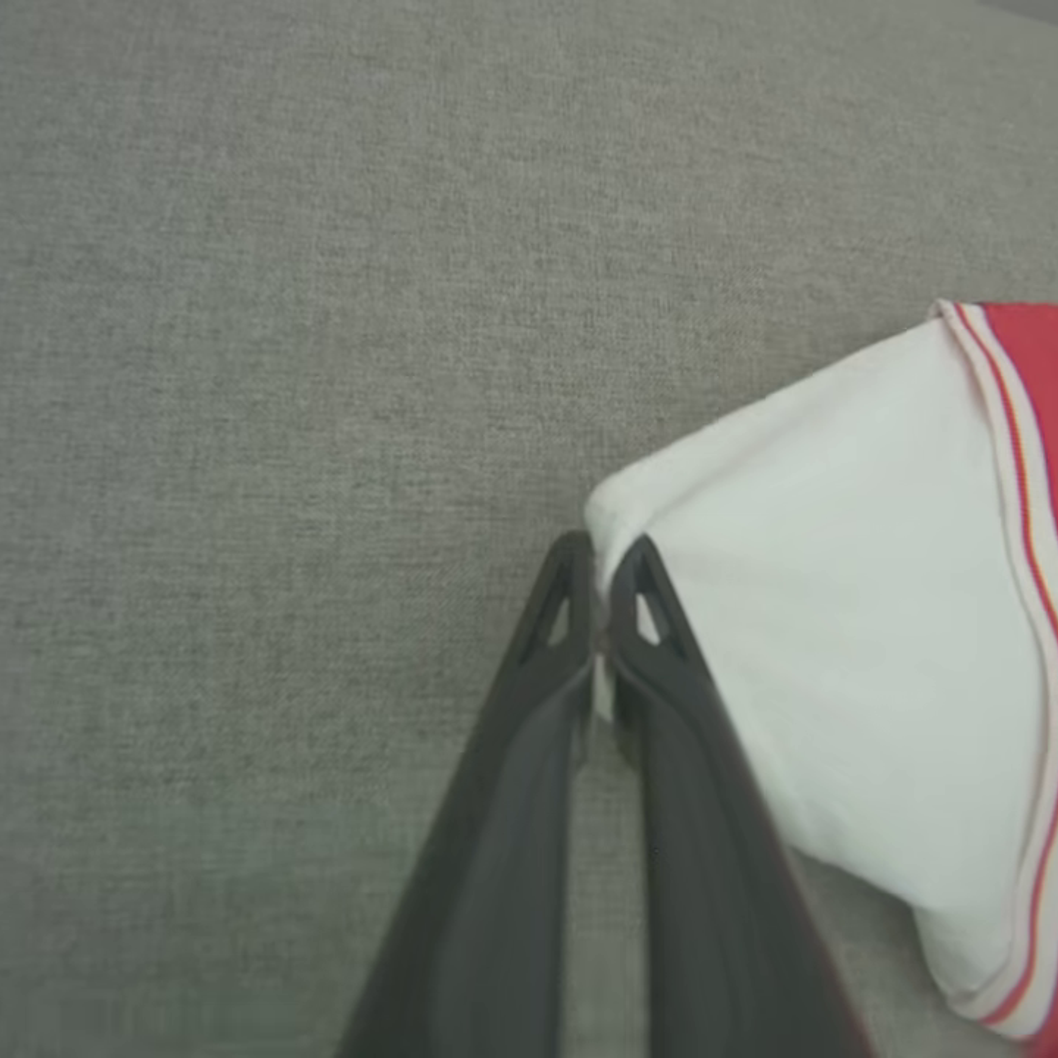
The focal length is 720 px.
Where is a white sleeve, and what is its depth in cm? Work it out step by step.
Position in the image: (816, 509)
Opposite edges: (753, 405), (1009, 918)
Apparent span = sqrt((1009 - 753)^2 + (918 - 405)^2) = 573 px
True span ≈ 11.8 cm
Depth = focal length * true span / apparent span = 720 * 11.8 / 573 = 14.8 cm
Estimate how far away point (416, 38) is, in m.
0.188
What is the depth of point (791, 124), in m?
0.208
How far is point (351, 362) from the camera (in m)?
0.155
